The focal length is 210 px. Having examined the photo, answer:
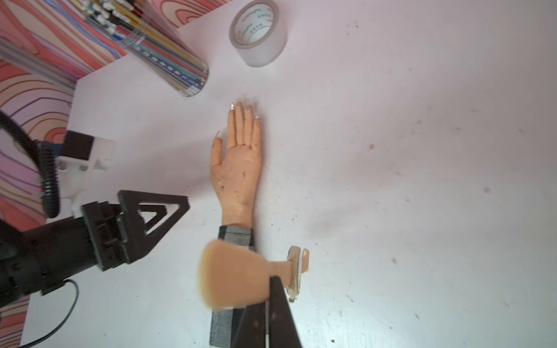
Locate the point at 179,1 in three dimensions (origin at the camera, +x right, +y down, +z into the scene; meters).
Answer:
(-0.235, -0.382, 0.481)

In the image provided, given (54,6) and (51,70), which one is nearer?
(54,6)

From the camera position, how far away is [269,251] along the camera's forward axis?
313mm

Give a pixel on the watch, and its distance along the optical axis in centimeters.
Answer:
(294,267), 13.2 centimeters

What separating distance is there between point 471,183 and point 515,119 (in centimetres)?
8.6

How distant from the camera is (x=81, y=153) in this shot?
0.759 feet

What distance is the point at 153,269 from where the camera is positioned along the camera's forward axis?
0.38m

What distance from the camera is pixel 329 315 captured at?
0.27 m

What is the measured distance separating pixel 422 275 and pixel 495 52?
27.8cm

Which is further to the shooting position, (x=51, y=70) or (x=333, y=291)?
(x=51, y=70)

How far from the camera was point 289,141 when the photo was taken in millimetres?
342

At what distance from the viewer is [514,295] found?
0.22 metres

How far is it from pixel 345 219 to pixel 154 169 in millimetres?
385

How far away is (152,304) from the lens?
1.189ft

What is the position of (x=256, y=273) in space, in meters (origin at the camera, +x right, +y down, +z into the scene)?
(-0.009, 0.036, 0.082)

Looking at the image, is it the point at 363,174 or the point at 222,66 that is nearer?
the point at 363,174

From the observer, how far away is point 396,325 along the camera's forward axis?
0.808 ft

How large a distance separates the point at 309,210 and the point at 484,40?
1.024ft
